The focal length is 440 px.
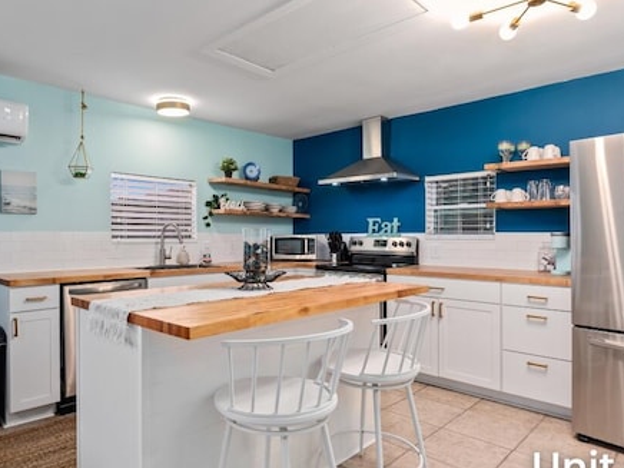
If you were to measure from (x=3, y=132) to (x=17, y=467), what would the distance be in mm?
2233

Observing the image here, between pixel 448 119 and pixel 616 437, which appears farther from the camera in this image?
pixel 448 119

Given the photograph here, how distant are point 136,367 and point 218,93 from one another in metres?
2.82

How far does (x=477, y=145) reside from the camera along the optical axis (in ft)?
14.0

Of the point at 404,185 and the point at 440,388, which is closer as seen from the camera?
the point at 440,388

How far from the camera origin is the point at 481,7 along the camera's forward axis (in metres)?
2.54

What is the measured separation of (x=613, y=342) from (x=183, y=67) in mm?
3272

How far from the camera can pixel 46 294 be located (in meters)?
2.80

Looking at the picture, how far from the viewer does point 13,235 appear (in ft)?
10.5

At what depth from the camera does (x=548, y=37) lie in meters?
2.97

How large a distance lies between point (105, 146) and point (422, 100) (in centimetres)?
293

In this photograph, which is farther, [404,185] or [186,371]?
[404,185]

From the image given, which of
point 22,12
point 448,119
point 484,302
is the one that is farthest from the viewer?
point 448,119

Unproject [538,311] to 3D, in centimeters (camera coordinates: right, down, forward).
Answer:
(155, 54, 321)

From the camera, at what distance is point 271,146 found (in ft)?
17.9

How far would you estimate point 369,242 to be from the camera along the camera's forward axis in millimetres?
4603

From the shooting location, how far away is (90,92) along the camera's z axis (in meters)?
3.60

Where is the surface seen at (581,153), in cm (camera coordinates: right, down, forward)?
(161, -48, 285)

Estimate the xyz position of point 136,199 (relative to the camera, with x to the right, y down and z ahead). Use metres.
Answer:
(-1.69, -0.33, 4.07)

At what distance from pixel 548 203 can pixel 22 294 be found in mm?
3857

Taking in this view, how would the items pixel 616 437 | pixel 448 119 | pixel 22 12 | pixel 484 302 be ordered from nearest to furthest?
pixel 22 12
pixel 616 437
pixel 484 302
pixel 448 119

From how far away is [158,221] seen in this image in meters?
4.25

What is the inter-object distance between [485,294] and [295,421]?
2438mm
